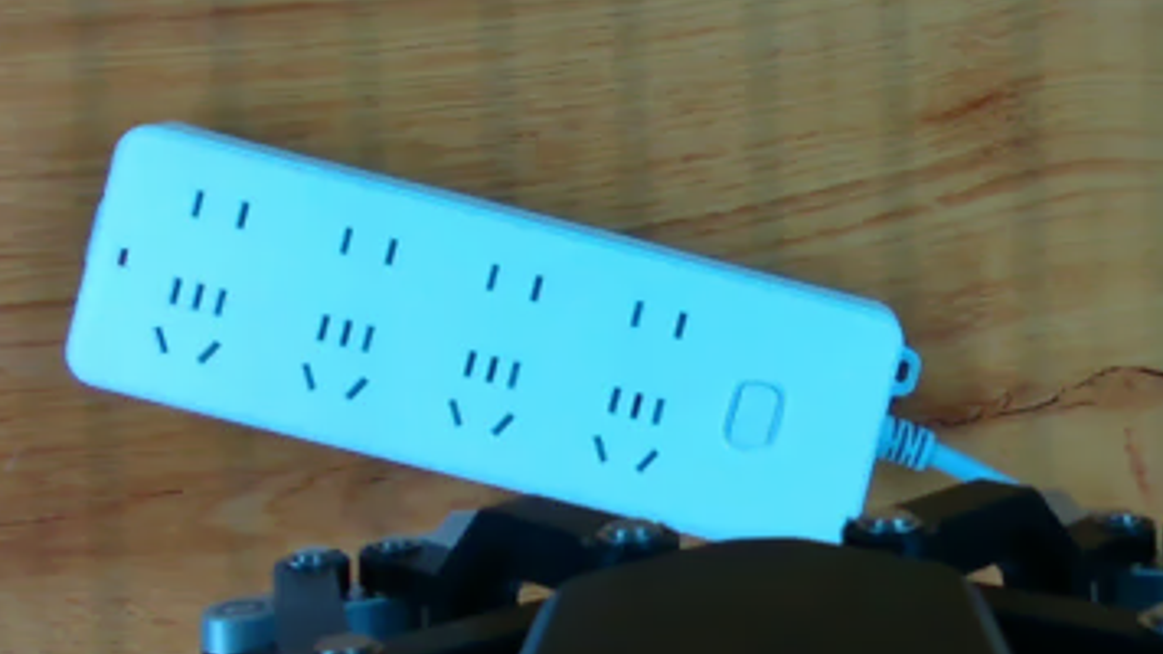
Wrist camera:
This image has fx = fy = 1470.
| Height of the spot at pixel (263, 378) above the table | 2.9 cm |
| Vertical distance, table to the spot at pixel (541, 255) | 2.9 cm |
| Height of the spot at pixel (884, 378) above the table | 2.5 cm |
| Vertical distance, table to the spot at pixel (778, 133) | 0.0 cm |
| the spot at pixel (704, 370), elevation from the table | 2.9 cm |
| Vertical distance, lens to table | 44.4 cm |
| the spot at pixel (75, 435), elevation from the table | 0.0 cm |
